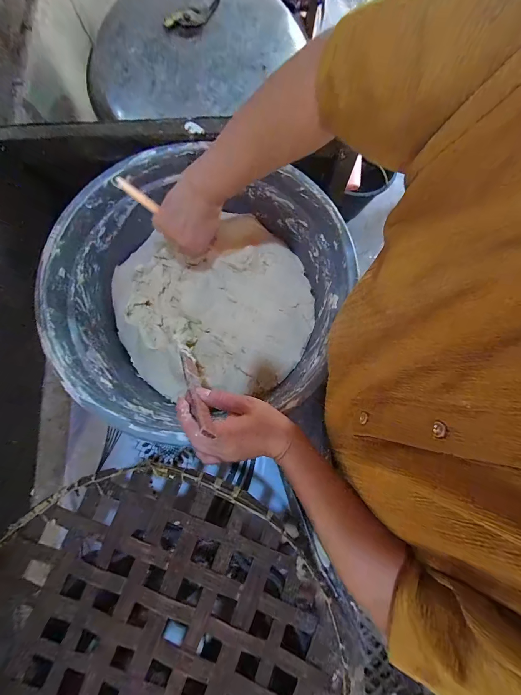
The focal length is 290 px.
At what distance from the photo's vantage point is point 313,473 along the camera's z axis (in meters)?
0.300

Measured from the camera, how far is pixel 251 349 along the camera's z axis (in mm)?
462

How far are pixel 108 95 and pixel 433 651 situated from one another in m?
0.887

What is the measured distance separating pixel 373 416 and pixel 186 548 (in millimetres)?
231

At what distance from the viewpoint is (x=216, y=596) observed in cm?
29.6

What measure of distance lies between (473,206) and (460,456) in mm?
163

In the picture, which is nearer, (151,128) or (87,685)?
(87,685)

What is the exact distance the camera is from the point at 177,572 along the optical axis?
0.978ft

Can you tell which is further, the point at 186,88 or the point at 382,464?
the point at 186,88

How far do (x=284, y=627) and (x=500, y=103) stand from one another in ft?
1.451

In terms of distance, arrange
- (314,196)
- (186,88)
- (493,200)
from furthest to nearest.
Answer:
1. (186,88)
2. (314,196)
3. (493,200)

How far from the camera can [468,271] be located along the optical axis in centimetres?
19.4

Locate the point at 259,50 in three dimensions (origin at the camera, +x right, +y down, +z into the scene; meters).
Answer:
(-0.002, -0.557, 0.552)

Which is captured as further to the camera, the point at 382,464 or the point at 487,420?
the point at 382,464

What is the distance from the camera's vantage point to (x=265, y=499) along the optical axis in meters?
0.499

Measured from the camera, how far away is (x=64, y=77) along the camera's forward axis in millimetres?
711

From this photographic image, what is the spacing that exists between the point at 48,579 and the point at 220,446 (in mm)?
214

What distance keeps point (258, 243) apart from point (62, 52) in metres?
0.739

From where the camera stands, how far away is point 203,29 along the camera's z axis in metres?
0.543

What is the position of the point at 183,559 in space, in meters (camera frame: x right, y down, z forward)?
(-0.078, 0.216, 0.299)

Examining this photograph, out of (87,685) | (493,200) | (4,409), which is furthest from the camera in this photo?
(4,409)

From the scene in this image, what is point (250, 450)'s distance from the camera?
0.315m

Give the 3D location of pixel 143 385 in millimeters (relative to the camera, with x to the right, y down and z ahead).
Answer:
(-196, 63, 493)
